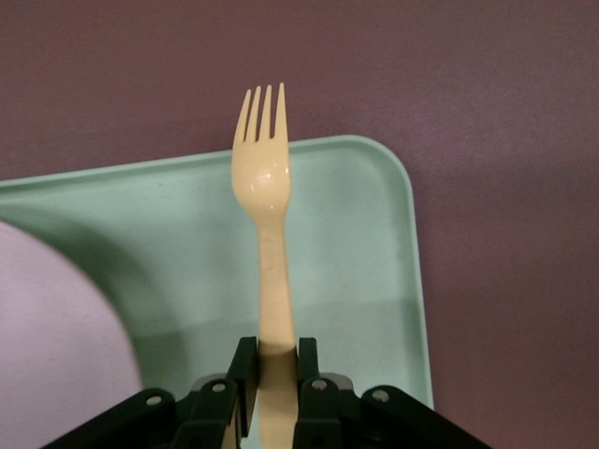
Is it more than 9 centimeters from the camera to the tray at (374, 271)? Yes or no?
Yes
the depth at the brown table cover at (487, 112)? Answer in a sentence.
The distance between the lens and the brown table cover at (487, 112) is 20.1 centimeters.
depth of the fork at (264, 220)
Answer in a sentence.
The fork at (264, 220) lies at roughly 14.6 centimeters from the camera.
What's the z-distance of the plate at (51, 327) from the camera? Answer in a sentence.
The plate at (51, 327) sits 19.4 centimeters from the camera.
